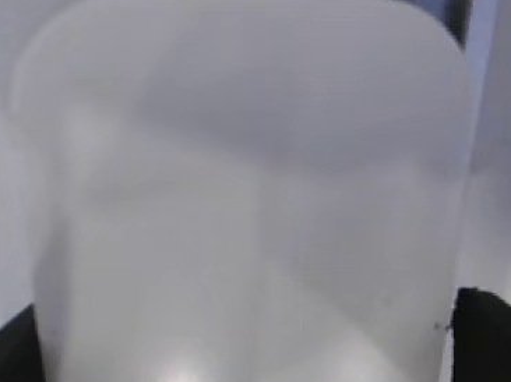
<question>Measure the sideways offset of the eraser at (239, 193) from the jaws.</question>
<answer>3 mm to the left.</answer>
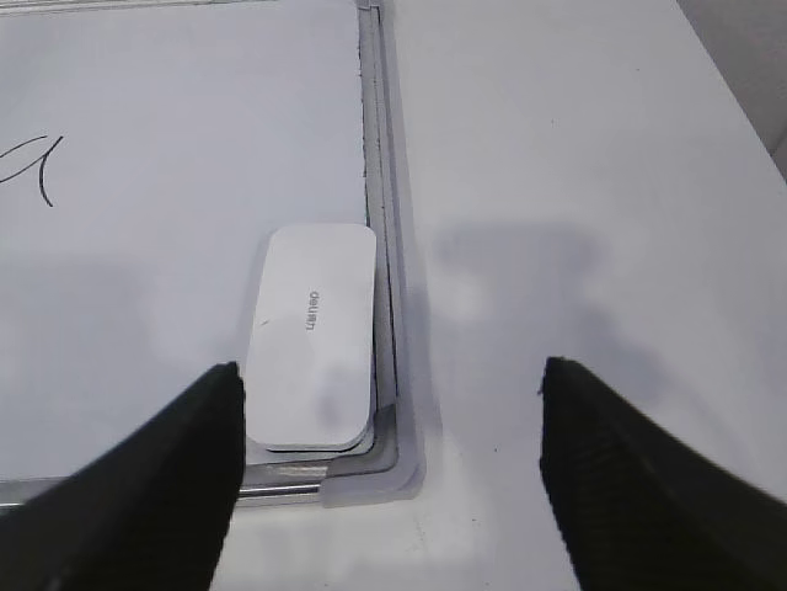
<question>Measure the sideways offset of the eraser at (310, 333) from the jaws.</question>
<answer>38 mm to the left.</answer>
